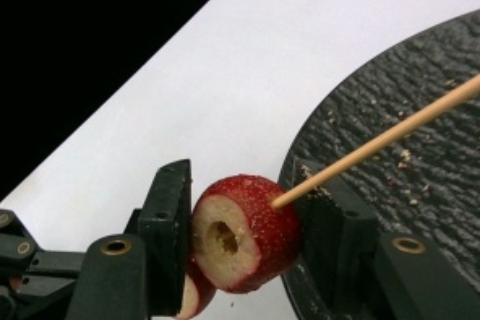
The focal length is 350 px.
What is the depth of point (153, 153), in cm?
32.1
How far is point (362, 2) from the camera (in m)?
0.288
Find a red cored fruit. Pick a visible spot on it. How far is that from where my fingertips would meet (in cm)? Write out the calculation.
Where the fingertips would meet: pixel (246, 191), depth ≈ 11.2 cm
Red cored fruit: pixel (245, 233), depth ≈ 8.4 cm
Forward = object depth - fingertip depth = 8.4 - 11.2 = -2.8 cm
Right of the fingertips ≈ -0.2 cm
Down from the fingertips ≈ 0.8 cm
Total distance = sqrt(forward^2 + right^2 + down^2) = sqrt((-2.8)^2 + (-0.2)^2 + 0.8^2) = 2.9 cm
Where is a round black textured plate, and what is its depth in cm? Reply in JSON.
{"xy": [461, 185], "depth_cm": 15.0}
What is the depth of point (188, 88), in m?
0.359
